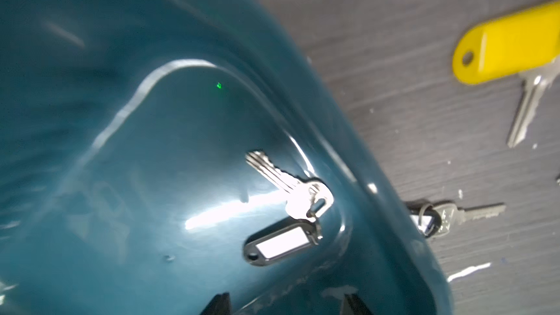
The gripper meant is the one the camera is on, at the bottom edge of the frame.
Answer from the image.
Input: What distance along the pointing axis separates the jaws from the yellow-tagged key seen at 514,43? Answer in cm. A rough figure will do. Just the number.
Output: 4
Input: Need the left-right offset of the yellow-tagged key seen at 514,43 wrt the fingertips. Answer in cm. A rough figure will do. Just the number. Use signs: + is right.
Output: 9
